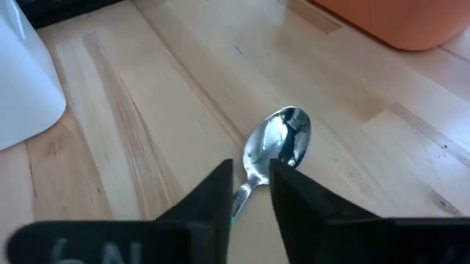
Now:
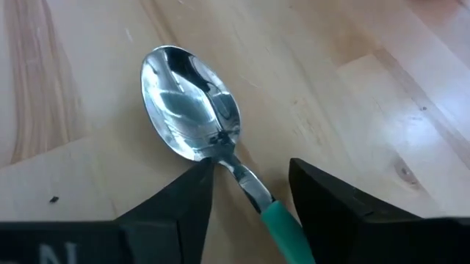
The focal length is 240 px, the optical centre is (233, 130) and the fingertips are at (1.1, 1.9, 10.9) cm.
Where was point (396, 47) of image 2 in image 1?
[405, 99]
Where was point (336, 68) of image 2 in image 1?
[361, 126]
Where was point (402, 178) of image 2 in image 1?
[443, 210]
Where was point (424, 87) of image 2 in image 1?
[439, 128]
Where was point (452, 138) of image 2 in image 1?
out of view
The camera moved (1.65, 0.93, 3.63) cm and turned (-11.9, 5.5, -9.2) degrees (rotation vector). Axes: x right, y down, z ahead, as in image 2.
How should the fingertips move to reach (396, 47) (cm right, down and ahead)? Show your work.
Match in image 1: (405, 99)
Lens distortion: small, but the point shifts too little to triangulate reliably
Estimated depth: about 13.3 cm
Right of the camera: about 9.2 cm
Down from the camera: about -4.7 cm
From the fingertips = (right, down, depth) - fingertips = (9.2, -4.7, 13.3) - (1.1, 1.9, 10.9) = (8.1, -6.6, 2.4) cm
Would the fingertips close on that exact spot? no
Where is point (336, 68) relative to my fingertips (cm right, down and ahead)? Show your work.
Match in image 1: (361, 126)
Lens distortion: small
Corrected for the turn = (361, 126) rotated by (11.9, -5.5, 9.2) degrees = (338, 95)
Disparity in y = 95 - 68 = 27 px
Pixels from centre = 95 - 130 = -35 px
Depth = (focal length * move down - pixels from centre * move ahead) / disparity = (240 * 0.93 - (-35) * 3.63) / 27 = (223.2 - (-127.05)) / 27 = 350.25 / 27 = 13.0 cm
Right of the camera = (x - centre x) * depth / focal length = (336 - 233) * 13.0 / 240 = 5.6 cm
Down from the camera = (y - centre y) * depth / focal length = (68 - 130) * 13.0 / 240 = -3.4 cm
From the fingertips = (right, down, depth) - fingertips = (5.6, -3.4, 13.0) - (1.1, 1.9, 10.9) = (4.5, -5.3, 2.1) cm
Would the fingertips close on that exact spot? no
